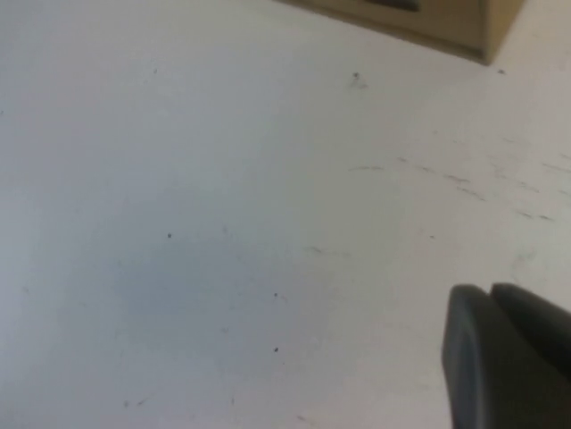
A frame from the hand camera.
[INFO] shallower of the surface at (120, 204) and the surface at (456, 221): surface at (456, 221)
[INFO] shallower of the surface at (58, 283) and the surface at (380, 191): surface at (380, 191)
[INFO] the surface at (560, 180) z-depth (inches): 13.4
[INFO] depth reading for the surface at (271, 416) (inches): 13.7
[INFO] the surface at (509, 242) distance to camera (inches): 13.2
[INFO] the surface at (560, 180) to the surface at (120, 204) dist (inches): 12.9
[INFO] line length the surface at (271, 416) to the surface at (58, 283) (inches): 8.5
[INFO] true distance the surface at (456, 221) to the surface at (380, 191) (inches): 2.2
